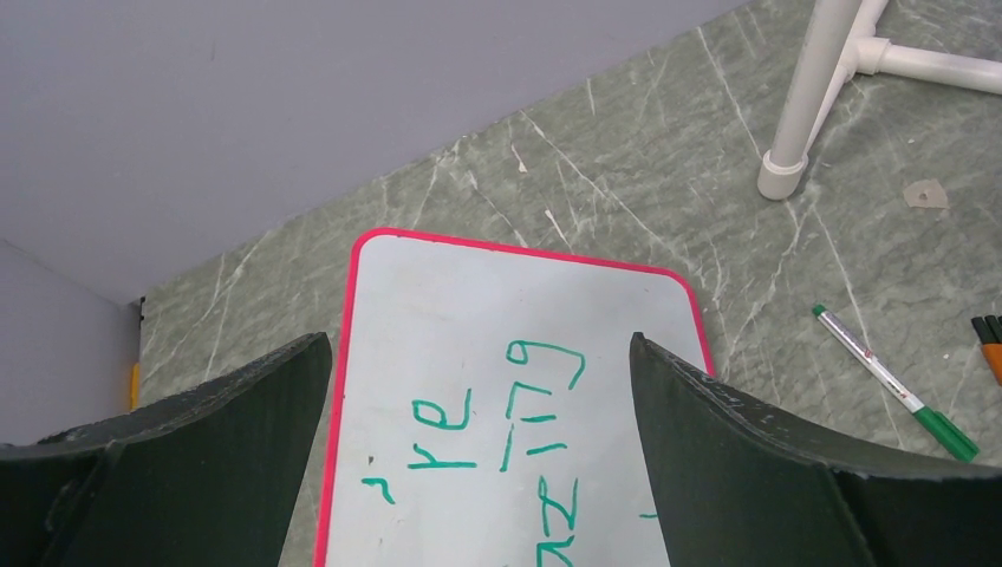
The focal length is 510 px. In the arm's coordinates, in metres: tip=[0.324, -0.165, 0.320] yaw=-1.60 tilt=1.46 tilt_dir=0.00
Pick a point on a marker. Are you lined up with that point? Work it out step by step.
Marker: pixel (951, 437)
Spot straight below the gripper: (566, 485)
Gap right in the image ≈ 0.262 m
Gap up in the image ≈ 0.040 m
Image right, in the arm's axes = (cos(yaw), sin(yaw)) = (cos(-1.60), sin(-1.60)) = (-0.029, -1.000)
Image up, in the arm's axes = (-sin(yaw), cos(yaw)) = (1.000, -0.029)
Move = gap right · image right + gap up · image up = 0.262 · (-0.029, -1.000) + 0.040 · (1.000, -0.029) = (0.032, -0.263) m
Target = tip + move = (0.324, -0.165) + (0.032, -0.263) = (0.356, -0.428) m
Length of the move = √(0.032² + (-0.263)²) = 0.265 m
Lined up (within 0.02 m)? 0.265 ≥ 0.02, so no
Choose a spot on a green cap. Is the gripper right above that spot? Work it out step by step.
Green cap: pixel (930, 416)
Spot straight below the gripper: (566, 485)
Gap right in the image ≈ 0.254 m
Gap up in the image ≈ 0.055 m
Image right, in the arm's axes = (cos(yaw), sin(yaw)) = (cos(-1.60), sin(-1.60)) = (-0.029, -1.000)
Image up, in the arm's axes = (-sin(yaw), cos(yaw)) = (1.000, -0.029)
Move = gap right · image right + gap up · image up = 0.254 · (-0.029, -1.000) + 0.055 · (1.000, -0.029) = (0.048, -0.256) m
Target = tip + move = (0.324, -0.165) + (0.048, -0.256) = (0.372, -0.421) m
Length of the move = √(0.048² + (-0.256)²) = 0.260 m
Lined up (within 0.02 m)? 0.260 ≥ 0.02, so no
